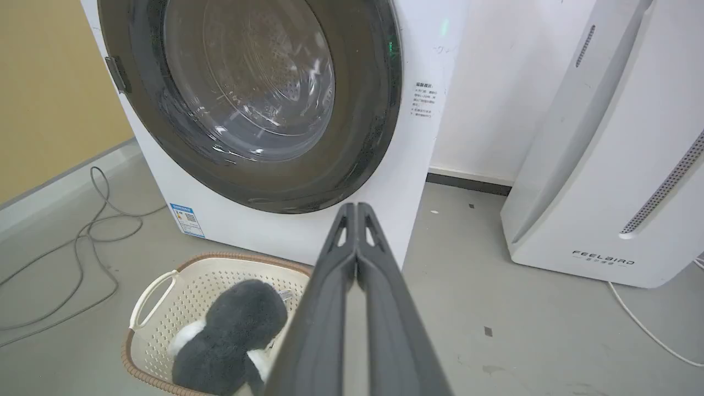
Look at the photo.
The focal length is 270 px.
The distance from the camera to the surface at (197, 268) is 53.9 centimetres.
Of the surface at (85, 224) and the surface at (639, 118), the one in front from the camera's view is the surface at (639, 118).
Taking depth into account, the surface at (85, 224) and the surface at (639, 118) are 138.6 centimetres apart.
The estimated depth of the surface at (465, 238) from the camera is 82.2 centimetres.
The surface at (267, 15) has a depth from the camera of 39.7 centimetres.
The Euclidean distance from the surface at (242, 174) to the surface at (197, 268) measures 21.8 centimetres.
